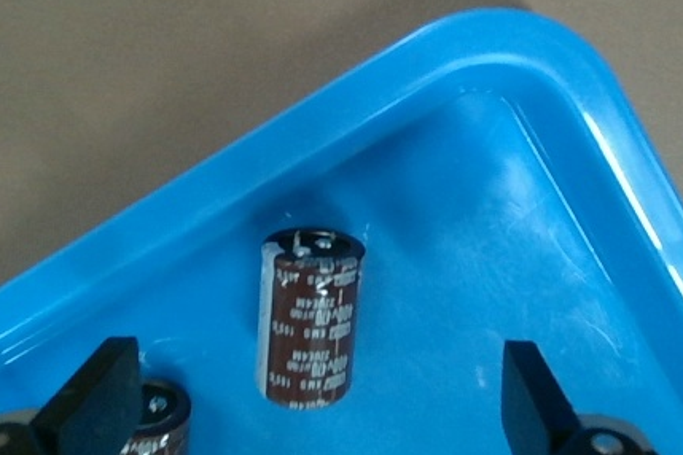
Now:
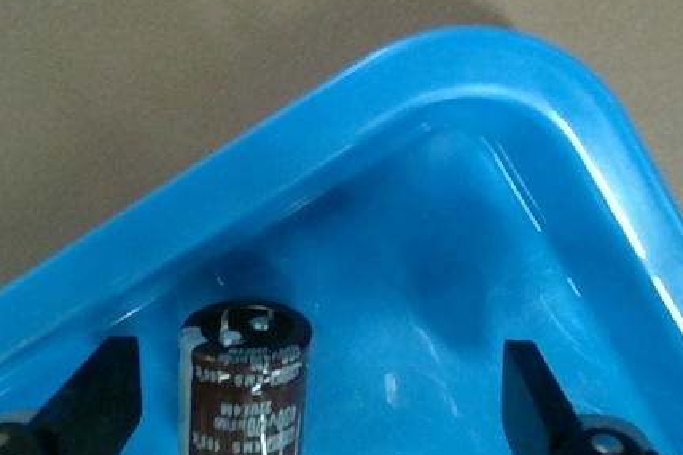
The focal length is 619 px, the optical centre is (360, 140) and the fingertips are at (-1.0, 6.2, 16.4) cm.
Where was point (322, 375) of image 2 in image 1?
[370, 289]
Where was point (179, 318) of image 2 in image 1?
[258, 238]
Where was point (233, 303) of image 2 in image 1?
[301, 228]
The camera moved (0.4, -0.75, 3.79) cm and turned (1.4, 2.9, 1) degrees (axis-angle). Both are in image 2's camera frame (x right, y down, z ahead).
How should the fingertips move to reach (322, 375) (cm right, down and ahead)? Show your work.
Match in image 1: (370, 289)
Lens distortion: small
Without the rotation = (370, 289) rotated by (-1.4, -2.9, -1) degrees = (341, 305)
Parallax in y = 305 - 375 = -70 px
Pixels from centre = 305 - 140 = 165 px
Depth = (focal length × move down - pixels from centre × move ahead) / parallax = (619 × (-0.75) - 165 × 3.79) / (-70) = (-464.25 - 625.35) / (-70) = -1089.6 / (-70) = 15.6 cm
Right of the camera = (x - centre x) × depth / focal length = (322 - 360) × 15.6 / 619 = -1.0 cm
Down from the camera = (y - centre y) × depth / focal length = (375 - 140) × 15.6 / 619 = 5.9 cm
Offset = (right, down, depth) - fingertips = (-1.0, 5.9, 15.6) - (-1.0, 6.2, 16.4) = (0.0, -0.3, -0.8) cm
Between the fingers? yes
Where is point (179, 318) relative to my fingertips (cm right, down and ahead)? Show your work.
Match in image 1: (258, 238)
Lens distortion: small
Without the rotation = (258, 238) rotated by (-1.4, -2.9, -1) degrees = (227, 257)
Parallax in y = 257 - 318 = -61 px
Pixels from centre = 257 - 140 = 117 px
Depth = (focal length × move down - pixels from centre × move ahead) / parallax = (619 × (-0.75) - 117 × 3.79) / (-61) = (-464.25 - 443.43) / (-61) = -907.68 / (-61) = 14.9 cm
Right of the camera = (x - centre x) × depth / focal length = (179 - 360) × 14.9 / 619 = -4.4 cm
Down from the camera = (y - centre y) × depth / focal length = (318 - 140) × 14.9 / 619 = 4.3 cm
Offset = (right, down, depth) - fingertips = (-4.4, 4.3, 14.9) - (-1.0, 6.2, 16.4) = (-3.4, -1.9, -1.5) cm
Between the fingers? no
